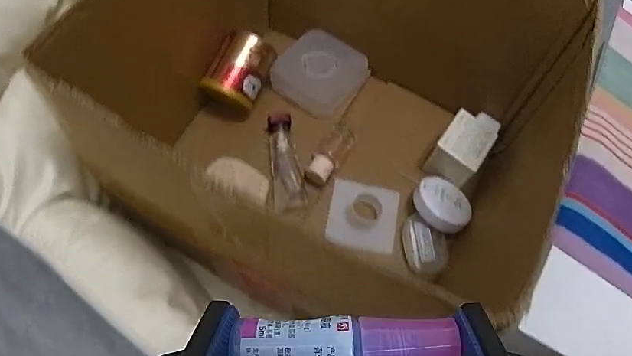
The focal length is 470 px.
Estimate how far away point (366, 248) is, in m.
0.43
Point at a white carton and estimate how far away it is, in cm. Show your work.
Pixel: (464, 146)
Endpoints: (441, 135), (484, 161)
Size in pixels = sqrt((484 - 441)**2 + (161 - 135)**2) = 50 px
Physical size ~ 4.8 cm
Depth = focal length * physical size / size in pixels = 470 * 4.8 / 50 = 45.1 cm
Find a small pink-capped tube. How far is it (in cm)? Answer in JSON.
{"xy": [330, 156], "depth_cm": 45.1}
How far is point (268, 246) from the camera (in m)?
0.24
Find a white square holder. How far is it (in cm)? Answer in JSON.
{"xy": [366, 215], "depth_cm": 44.2}
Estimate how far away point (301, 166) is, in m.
0.46
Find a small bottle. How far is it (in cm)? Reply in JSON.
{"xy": [342, 355], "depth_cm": 10.8}
